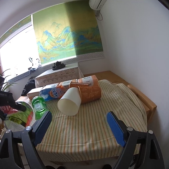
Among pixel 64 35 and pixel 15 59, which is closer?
pixel 64 35

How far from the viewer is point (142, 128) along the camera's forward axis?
0.490 feet

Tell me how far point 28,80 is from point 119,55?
7.060 ft

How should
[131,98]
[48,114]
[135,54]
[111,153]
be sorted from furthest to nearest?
[135,54] > [131,98] > [111,153] > [48,114]

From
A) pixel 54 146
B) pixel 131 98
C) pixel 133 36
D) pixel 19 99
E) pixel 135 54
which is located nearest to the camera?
pixel 54 146

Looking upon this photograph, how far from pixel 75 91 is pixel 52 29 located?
1781 mm

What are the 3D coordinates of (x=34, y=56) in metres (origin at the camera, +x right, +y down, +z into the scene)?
(-1.596, -0.941, 2.123)

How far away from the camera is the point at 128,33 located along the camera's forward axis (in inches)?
29.78

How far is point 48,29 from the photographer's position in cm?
135.7

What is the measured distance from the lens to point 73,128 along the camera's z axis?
21.3 centimetres

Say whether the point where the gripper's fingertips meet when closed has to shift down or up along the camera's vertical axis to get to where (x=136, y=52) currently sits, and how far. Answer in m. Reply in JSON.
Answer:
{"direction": "up", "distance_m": 0.431}

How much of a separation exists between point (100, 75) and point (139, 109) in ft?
4.604

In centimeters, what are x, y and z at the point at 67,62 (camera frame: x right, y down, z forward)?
(-36.6, -49.4, 170.0)

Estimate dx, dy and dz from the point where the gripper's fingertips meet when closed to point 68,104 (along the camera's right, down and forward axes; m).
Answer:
(-0.042, 0.018, 0.119)

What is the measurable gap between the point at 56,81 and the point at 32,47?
6.286 feet

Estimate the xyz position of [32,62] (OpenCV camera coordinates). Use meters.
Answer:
(-1.681, -0.759, 2.182)

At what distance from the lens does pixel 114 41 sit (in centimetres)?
117.8

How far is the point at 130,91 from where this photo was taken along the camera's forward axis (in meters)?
0.344

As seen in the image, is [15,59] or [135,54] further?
[15,59]

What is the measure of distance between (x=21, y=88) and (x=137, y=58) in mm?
2689

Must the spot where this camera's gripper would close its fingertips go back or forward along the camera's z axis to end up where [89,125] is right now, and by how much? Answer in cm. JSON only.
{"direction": "forward", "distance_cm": 8.7}

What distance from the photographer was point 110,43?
1400mm

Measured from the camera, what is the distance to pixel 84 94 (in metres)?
0.291

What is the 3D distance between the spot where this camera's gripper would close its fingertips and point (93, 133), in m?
0.108

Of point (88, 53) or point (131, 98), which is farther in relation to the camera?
point (88, 53)

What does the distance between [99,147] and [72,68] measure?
3.397 ft

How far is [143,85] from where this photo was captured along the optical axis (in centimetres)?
75.6
